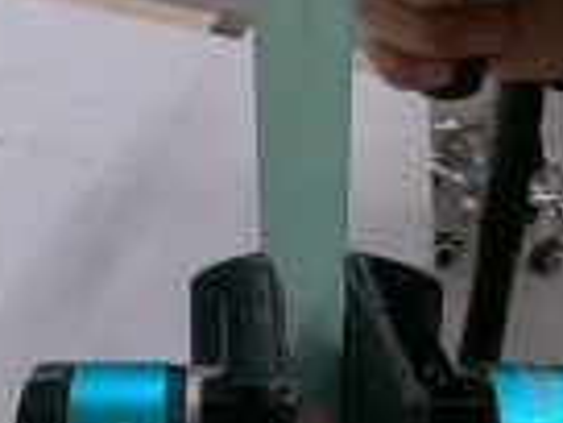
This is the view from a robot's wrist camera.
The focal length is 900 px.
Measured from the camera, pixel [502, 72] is 12.3 inches away.
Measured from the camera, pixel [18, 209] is 13.0 inches away.
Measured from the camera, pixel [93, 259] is 12.2 inches away.
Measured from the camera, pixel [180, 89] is 18.2 inches away.
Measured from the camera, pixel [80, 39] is 19.5 inches away.
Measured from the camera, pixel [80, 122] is 15.9 inches away.
